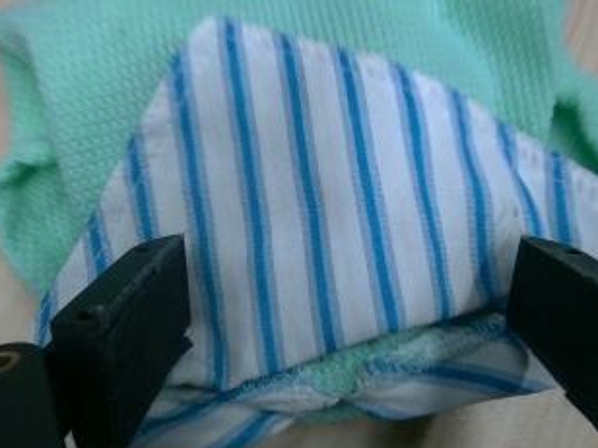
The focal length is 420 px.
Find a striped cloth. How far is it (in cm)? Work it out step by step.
Location: (350, 191)
Endpoints: (115, 172), (524, 393)
Size in the image = sqrt((524 - 115)^2 + (393 - 172)^2) = 465 px
Real size: about 10.2 cm
Depth = focal length * real size / size in the image = 420 * 10.2 / 465 = 9.2 cm
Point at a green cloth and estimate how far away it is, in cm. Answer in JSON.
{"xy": [84, 49], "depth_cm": 11.4}
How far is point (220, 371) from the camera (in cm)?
9.0
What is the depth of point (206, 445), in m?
0.089
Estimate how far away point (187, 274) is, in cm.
9.2
